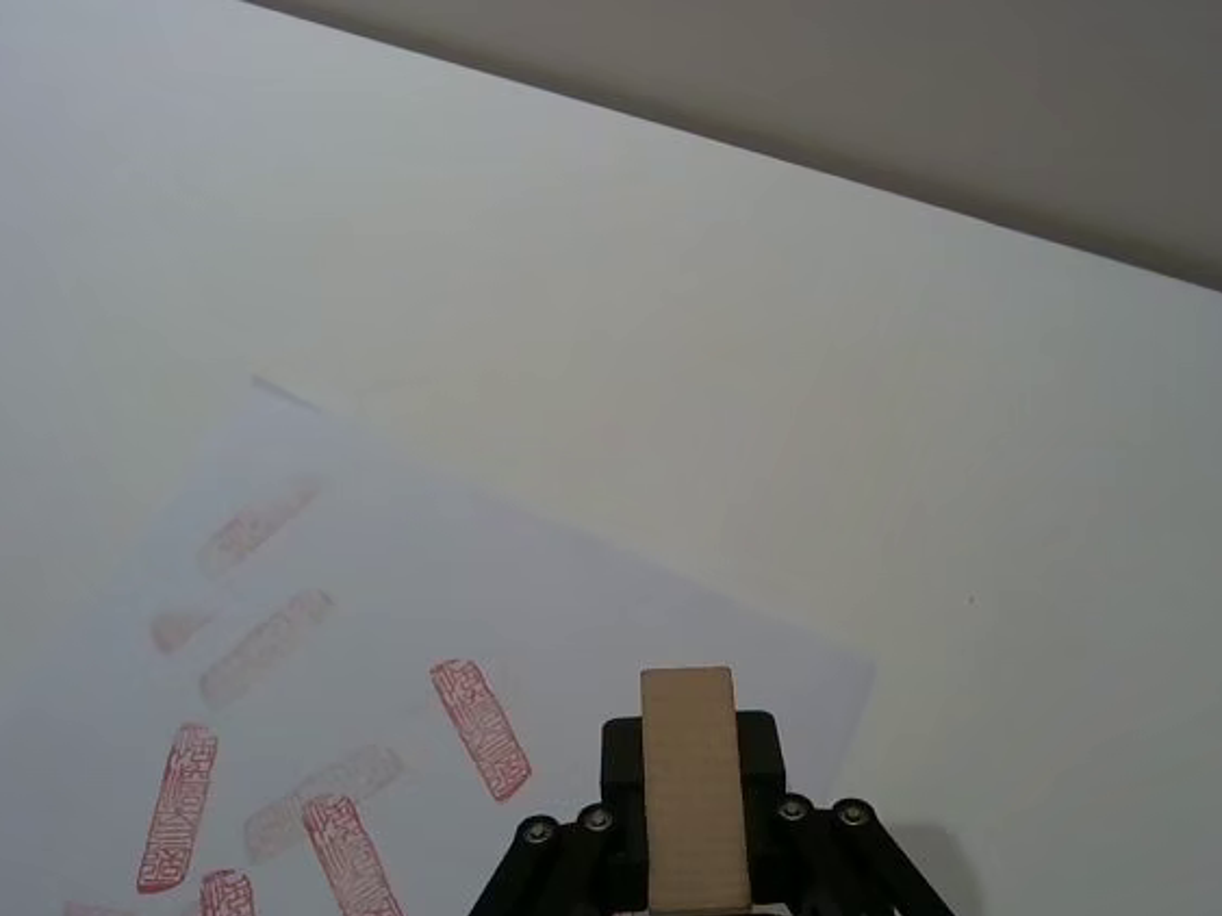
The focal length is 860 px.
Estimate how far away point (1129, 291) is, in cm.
29.3
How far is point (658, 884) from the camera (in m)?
0.138
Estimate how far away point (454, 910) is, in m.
0.206
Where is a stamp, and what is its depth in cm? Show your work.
Position in the image: (348, 856)
Opposite edges: (331, 883), (381, 862)
Apparent span = sqrt((381 - 331)^2 + (883 - 862)^2) = 54 px
True span ≈ 1.3 cm
Distance = focal length * true span / apparent span = 860 * 1.3 / 54 = 20.7 cm
